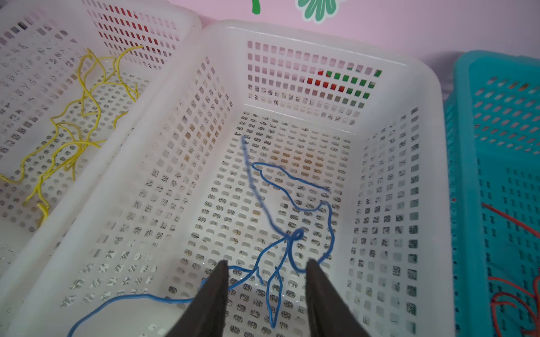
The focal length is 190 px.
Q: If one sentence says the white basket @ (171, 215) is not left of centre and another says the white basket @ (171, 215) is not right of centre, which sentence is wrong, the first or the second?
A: the first
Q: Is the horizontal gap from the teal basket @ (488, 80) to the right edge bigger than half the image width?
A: no
